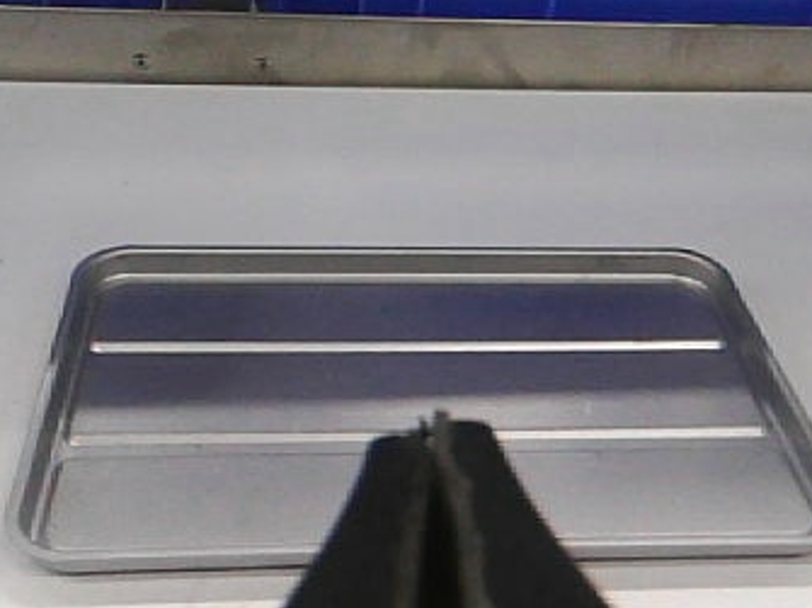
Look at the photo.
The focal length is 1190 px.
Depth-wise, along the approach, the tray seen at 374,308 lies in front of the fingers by 28.9 cm.
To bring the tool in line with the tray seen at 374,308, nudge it left.
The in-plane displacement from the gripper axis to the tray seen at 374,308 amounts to 1.9 cm left and 11.8 cm down.
